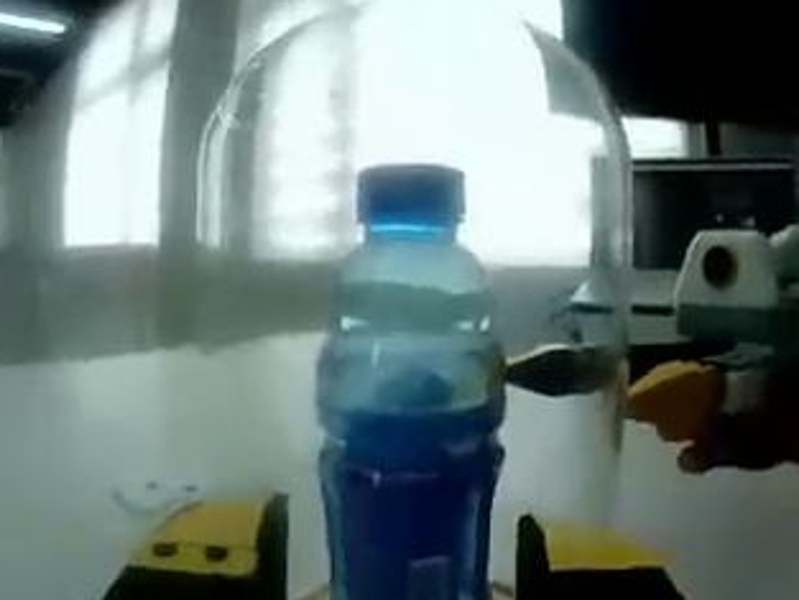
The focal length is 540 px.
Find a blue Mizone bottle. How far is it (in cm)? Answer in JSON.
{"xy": [407, 384], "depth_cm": 17.0}
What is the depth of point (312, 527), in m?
0.39
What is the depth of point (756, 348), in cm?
25.4
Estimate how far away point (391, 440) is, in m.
0.17
